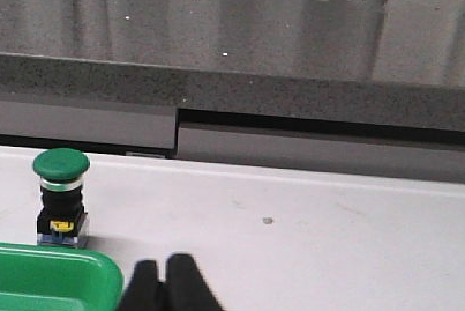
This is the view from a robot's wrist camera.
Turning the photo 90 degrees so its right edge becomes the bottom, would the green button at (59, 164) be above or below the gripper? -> Above.
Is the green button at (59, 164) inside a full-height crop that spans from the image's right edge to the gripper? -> No.
